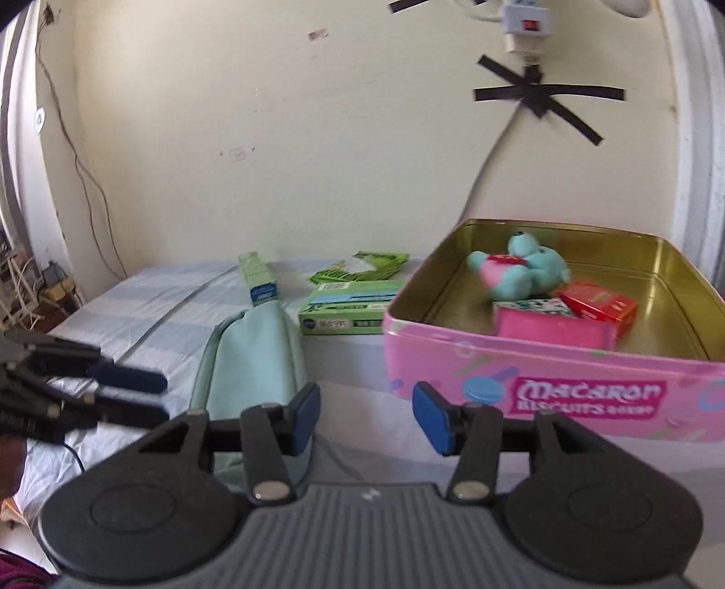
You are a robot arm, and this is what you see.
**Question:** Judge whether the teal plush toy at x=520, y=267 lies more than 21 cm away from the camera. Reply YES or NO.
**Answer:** YES

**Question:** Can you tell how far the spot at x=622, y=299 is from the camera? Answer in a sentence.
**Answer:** I'd estimate 28.9 cm.

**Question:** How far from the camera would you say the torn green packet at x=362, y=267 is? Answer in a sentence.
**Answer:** I'd say 45.0 cm.

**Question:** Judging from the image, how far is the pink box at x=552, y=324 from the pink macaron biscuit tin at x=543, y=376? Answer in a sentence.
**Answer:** My estimate is 5.8 cm.

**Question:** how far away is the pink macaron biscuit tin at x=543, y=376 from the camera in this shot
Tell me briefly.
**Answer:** Roughly 19.0 cm from the viewpoint.

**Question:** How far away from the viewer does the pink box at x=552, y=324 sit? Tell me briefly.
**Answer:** Estimated at 22.9 cm.

